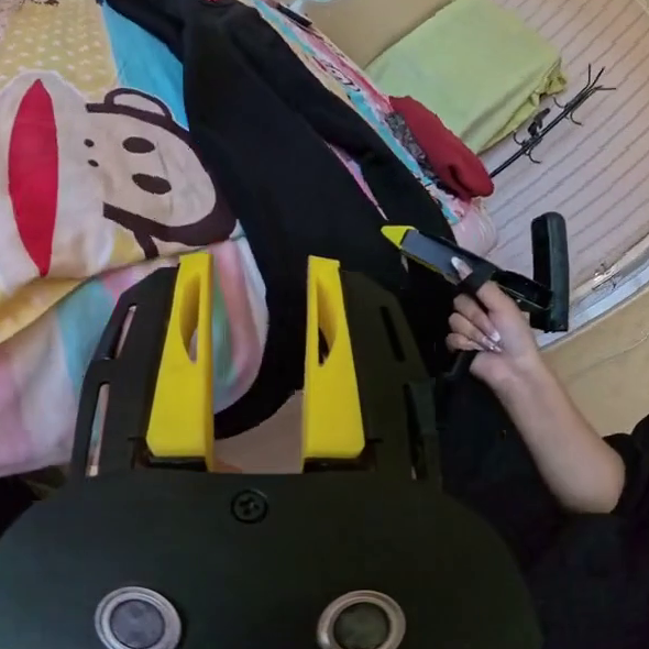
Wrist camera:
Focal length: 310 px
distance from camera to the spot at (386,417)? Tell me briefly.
About 3.0 inches from the camera.

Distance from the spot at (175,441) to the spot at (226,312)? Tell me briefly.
Approximately 4.1 inches.

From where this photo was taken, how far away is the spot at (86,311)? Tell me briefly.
Looks like 4.3 inches.

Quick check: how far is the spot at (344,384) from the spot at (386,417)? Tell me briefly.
approx 0.5 inches

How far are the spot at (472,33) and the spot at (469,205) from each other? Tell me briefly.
roughly 66.3 inches

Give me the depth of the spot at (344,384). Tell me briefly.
Somewhere near 3.2 inches.

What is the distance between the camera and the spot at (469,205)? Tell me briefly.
Roughly 32.7 inches.

